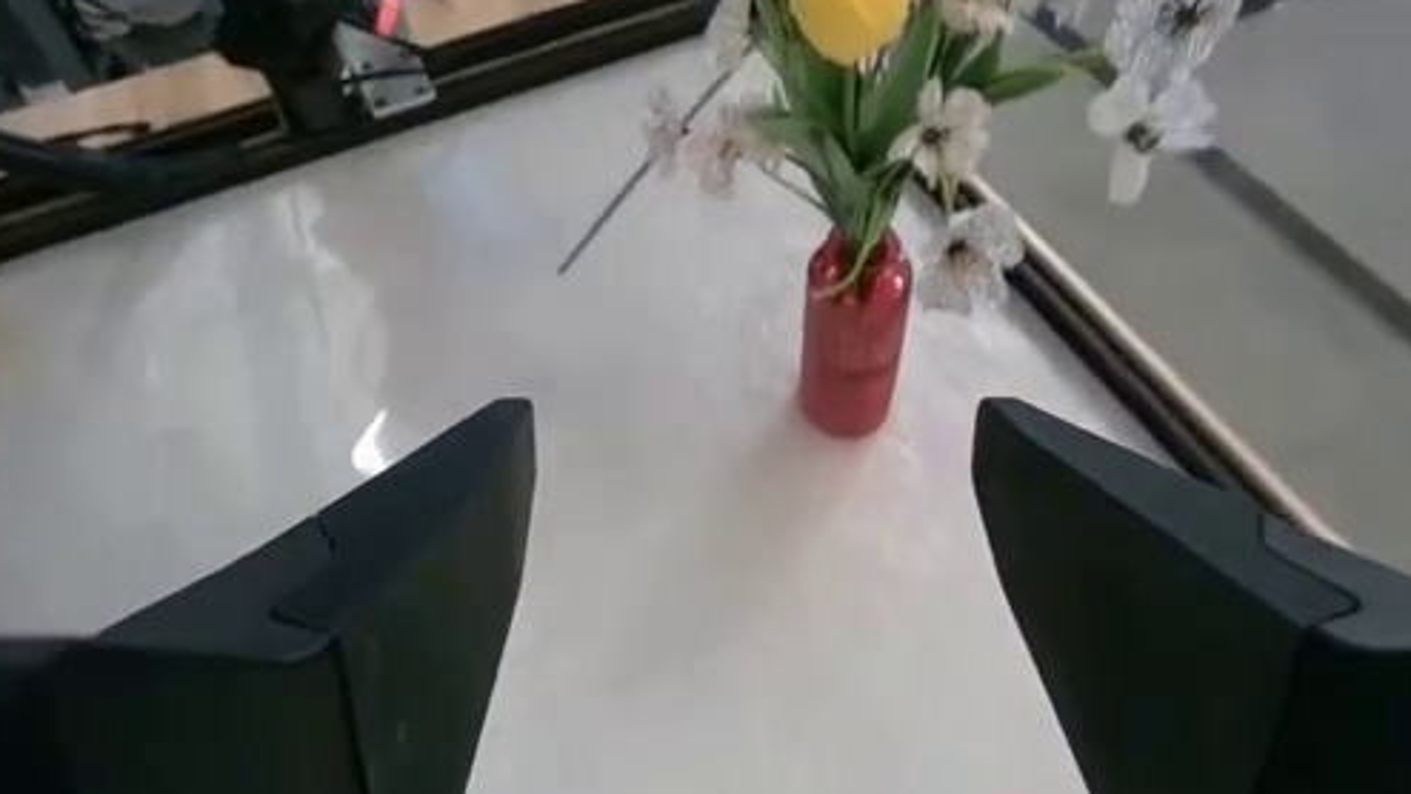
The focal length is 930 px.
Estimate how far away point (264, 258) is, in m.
0.644
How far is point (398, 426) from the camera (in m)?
0.546
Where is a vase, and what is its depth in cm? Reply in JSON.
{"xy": [858, 341], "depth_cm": 45.8}
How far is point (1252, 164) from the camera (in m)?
1.868
